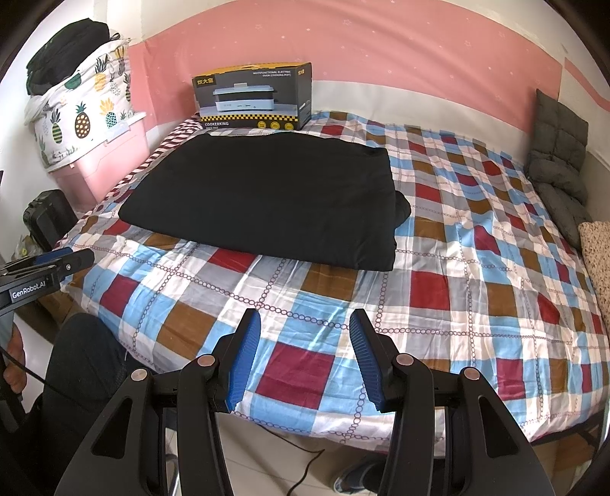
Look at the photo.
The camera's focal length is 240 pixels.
> How far is the spot at [489, 364] from where the picture was taken (cm)? Number only.
22.2
> Can you see whether the spot at [310, 436] or the spot at [270, 190] is farther from the camera?
spot at [270, 190]
> Can you tell how far the spot at [221, 261] is from the camera (cm)? Number only.
35.1
